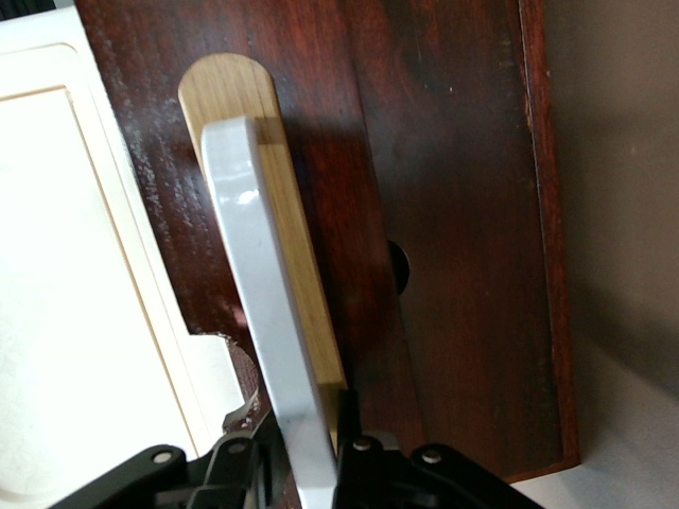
**Identify whichever of the surface at <15, 153> and the pale wood strip at <296, 255> lies farther from the camera.**
The surface at <15, 153>

**Can you see whether the surface at <206, 438> or the white loop handle at <265, 308> is farther from the camera?**
The surface at <206, 438>

**Of the surface at <457, 345> and the surface at <183, 216>, which lies nearer to the camera?**
The surface at <183, 216>

**the camera and the surface at <516, 122> more than 40 cm apart? True or false?**
False

**Estimate the true distance between the surface at <15, 153> and the pale wood strip at <296, 255>. Round it.**
19 cm

**does the surface at <620, 322> sit further than 10 cm away from the lens
True or false?**
True

